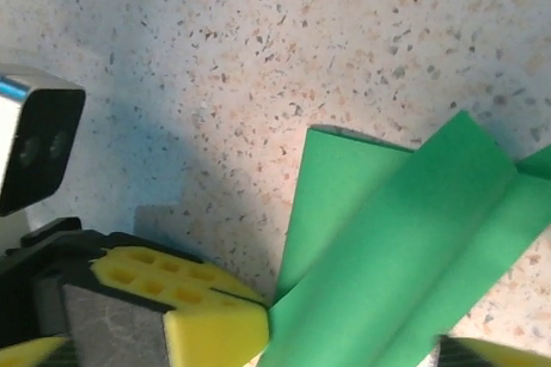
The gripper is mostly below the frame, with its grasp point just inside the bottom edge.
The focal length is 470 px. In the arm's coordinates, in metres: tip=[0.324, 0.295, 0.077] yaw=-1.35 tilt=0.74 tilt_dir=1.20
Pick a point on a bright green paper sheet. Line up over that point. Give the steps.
Bright green paper sheet: at (402, 236)
Going straight down, the gripper lands at: (364, 299)
Error right in the image: about 0.010 m
Error up in the image: about 0.019 m
Image right, in the arm's axes = (cos(yaw), sin(yaw)) = (cos(-1.35), sin(-1.35)) = (0.219, -0.976)
Image up, in the arm's axes = (-sin(yaw), cos(yaw)) = (0.976, 0.219)
Move = error right * image right + error up * image up = 0.010 * (0.219, -0.976) + 0.019 * (0.976, 0.219) = (0.021, -0.006) m
Goal = tip + move = (0.324, 0.295) + (0.021, -0.006) = (0.345, 0.289) m
Distance to move = sqrt(0.021^2 + (-0.006)^2) = 0.022 m
Lined up to begin with (within 0.02 m)? 0.022 >= 0.02, so no
